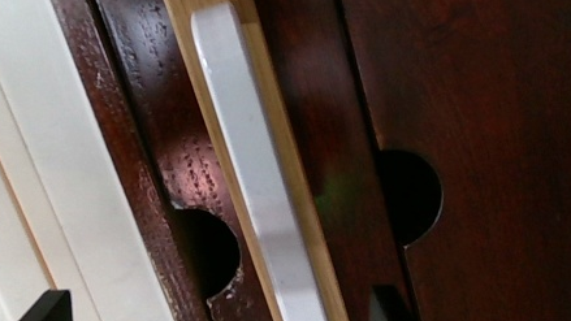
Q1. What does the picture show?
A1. A close-up, tilted view of dark reddish-brown panels with dark rounded cutouts, a long white bar on a light brown strip between them, and white panels at the left.

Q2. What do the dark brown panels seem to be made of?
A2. Varnished or stained wood

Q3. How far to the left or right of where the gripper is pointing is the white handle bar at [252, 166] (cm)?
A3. 1.1 cm to the right

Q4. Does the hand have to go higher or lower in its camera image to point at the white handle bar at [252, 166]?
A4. up

